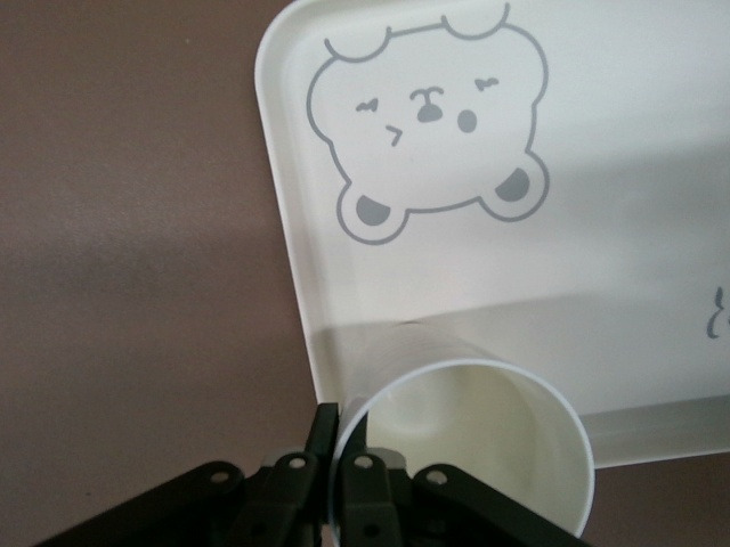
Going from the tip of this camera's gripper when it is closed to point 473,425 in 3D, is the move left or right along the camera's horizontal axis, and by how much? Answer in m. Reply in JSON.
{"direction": "right", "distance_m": 0.058}

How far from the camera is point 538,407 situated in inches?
6.46

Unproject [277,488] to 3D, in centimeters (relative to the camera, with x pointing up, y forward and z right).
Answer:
(-5.1, 10.6, -2.2)

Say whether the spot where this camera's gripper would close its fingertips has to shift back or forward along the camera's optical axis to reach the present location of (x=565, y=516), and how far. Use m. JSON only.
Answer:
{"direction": "back", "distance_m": 0.022}

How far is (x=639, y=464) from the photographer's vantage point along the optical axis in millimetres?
211

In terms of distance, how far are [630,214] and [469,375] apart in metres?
0.10

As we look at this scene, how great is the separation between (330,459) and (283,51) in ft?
0.53

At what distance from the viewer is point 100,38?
0.637ft

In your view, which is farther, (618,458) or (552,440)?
(618,458)

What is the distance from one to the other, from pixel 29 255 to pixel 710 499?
1.143ft

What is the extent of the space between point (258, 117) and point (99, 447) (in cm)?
18.3

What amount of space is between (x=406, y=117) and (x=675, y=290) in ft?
0.47

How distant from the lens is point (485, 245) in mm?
197

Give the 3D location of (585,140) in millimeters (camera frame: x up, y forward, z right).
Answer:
(59, 188, 93)

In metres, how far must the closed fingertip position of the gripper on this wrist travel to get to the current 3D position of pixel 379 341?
0.05

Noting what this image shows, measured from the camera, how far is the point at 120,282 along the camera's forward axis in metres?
0.21

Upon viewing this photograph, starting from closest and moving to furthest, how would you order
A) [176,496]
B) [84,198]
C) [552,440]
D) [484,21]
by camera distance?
[176,496] < [552,440] < [484,21] < [84,198]

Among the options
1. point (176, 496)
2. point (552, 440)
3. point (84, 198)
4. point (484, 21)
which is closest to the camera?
point (176, 496)

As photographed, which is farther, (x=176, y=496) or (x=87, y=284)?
(x=87, y=284)

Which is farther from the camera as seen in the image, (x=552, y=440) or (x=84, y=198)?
(x=84, y=198)

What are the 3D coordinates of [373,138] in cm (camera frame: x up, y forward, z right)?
(6.1, 19.2, 0.2)

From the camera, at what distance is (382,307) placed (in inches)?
7.97

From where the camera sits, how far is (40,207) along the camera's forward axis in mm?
207

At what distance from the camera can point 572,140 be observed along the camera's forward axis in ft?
0.62

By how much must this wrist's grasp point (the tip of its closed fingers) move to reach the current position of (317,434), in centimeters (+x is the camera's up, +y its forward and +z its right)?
(1.3, -2.6, -0.6)

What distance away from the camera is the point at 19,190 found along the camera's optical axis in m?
0.21

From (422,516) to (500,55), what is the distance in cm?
17.6
